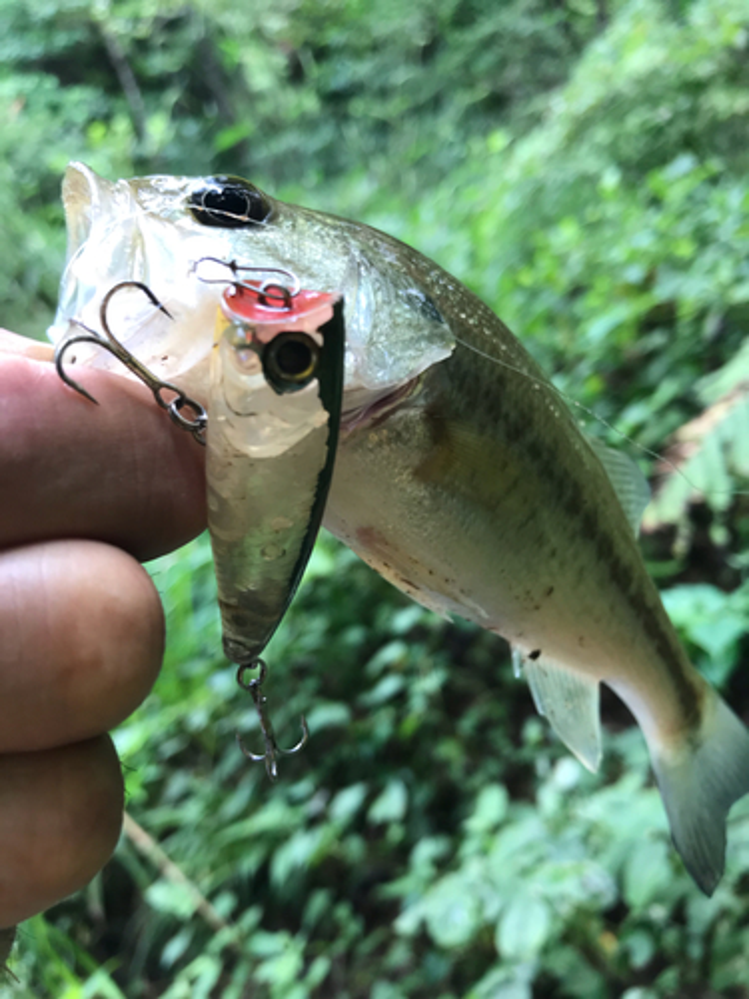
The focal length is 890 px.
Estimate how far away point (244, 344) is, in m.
0.092
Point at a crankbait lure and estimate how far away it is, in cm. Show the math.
Pixel: (256, 446)
Edges: (240, 266), (272, 778)
Size in pixels = √((272 − 240)² + (778 − 266)²) = 513 px
Actual size ≈ 5.6 cm
Distance from the camera = focal length × actual size / size in pixels = 890 × 5.6 / 513 = 9.7 cm
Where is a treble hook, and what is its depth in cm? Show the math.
Pixel: (132, 364)
Edges: (70, 320), (204, 432)
Size in pixels = √((204 − 70)² + (432 − 320)²) = 175 px
Actual size ≈ 2.2 cm
Distance from the camera = focal length × actual size / size in pixels = 890 × 2.2 / 175 = 11.2 cm
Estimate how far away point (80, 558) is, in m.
0.112
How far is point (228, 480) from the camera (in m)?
0.101
